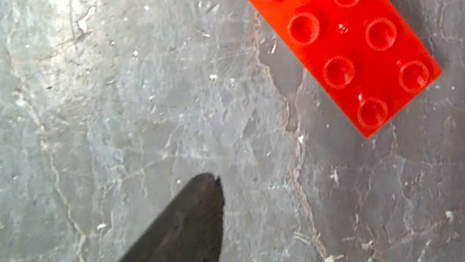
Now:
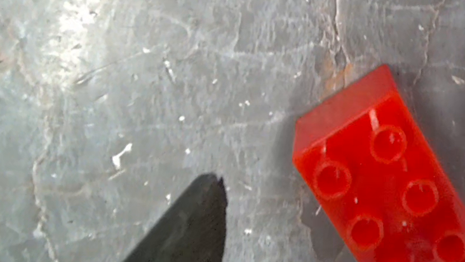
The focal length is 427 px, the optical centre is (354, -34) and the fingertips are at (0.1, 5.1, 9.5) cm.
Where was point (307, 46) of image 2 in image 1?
out of view
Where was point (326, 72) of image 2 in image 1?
out of view
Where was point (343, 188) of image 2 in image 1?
out of view
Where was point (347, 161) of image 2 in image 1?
out of view
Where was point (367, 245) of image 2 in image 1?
[306, 41]
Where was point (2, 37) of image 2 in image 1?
out of view
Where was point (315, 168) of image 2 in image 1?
out of view
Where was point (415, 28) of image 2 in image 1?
out of view
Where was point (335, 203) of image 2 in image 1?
[273, 5]
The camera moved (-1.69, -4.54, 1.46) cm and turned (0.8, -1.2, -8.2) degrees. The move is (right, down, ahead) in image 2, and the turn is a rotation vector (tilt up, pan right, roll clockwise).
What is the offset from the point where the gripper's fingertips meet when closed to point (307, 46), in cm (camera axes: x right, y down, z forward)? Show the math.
In image 1: out of view, so can't triangulate
Depth by eye ≈ 12.3 cm
Right of the camera ≈ -1.3 cm
Down from the camera ≈ 2.1 cm
Offset = (right, down, depth) − fingertips = (-1.3, 2.1, 12.3) − (0.1, 5.1, 9.5) = (-1.4, -3.0, 2.8) cm
Would closing now pinch that exact spot? no
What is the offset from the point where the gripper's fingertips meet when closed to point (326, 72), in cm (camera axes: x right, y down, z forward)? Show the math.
In image 1: out of view, so can't triangulate
Depth by eye ≈ 12.5 cm
Right of the camera ≈ -0.8 cm
Down from the camera ≈ 2.9 cm
Offset = (right, down, depth) − fingertips = (-0.8, 2.9, 12.5) − (0.1, 5.1, 9.5) = (-0.9, -2.2, 3.0) cm
Would closing now pinch that exact spot? no
